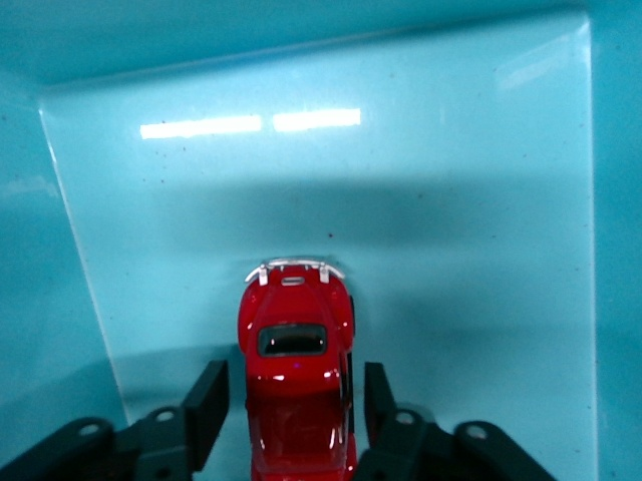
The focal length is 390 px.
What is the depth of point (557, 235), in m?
0.17
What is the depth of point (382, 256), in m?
0.17
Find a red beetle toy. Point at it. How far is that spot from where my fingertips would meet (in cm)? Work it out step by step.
Where the fingertips would meet: pixel (297, 383), depth ≈ 16.4 cm
Red beetle toy: pixel (294, 327), depth ≈ 13.8 cm
Ahead = object depth - fingertip depth = 13.8 - 16.4 = -2.6 cm
Right of the fingertips ≈ 0.0 cm
Down from the fingertips ≈ -2.9 cm
Straight-line distance = √(ahead² + right² + down²) = √((-2.6)² + 0.0² + (-2.9)²) = 3.9 cm
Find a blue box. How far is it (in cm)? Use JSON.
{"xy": [300, 169], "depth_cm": 15.8}
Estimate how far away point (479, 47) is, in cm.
15.0
